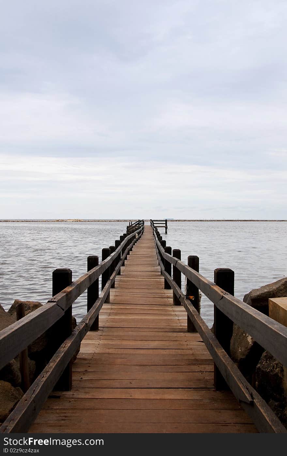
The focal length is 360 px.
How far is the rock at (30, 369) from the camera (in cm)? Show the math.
Edge pixels: (30, 358), (30, 383)
Physical size: about 30.0 cm
Size in pixels = 383 - 358 = 25 px
Depth = focal length * physical size / size in pixels = 360 * 30.0 / 25 = 432.0 cm
